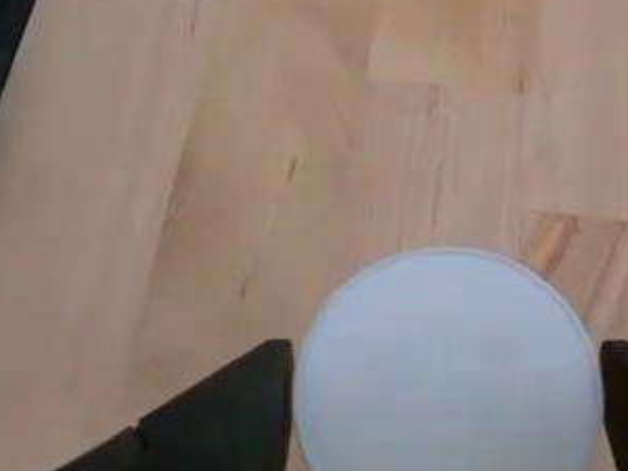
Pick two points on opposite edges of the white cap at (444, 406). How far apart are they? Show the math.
Physical size ~ 4.4 cm
Endpoints: (296, 406), (601, 406)
Size in pixels = 601 - 296 = 305 px
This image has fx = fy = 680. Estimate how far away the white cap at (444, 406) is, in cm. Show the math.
Distance from the camera = focal length * physical size / size in pixels = 680 * 4.4 / 305 = 9.8 cm
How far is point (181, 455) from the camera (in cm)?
6.7
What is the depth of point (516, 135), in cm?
18.2
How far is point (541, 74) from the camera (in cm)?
18.7
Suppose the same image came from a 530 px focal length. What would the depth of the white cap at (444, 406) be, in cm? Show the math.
Distance from the camera = focal length * physical size / size in pixels = 530 * 4.4 / 305 = 7.6 cm
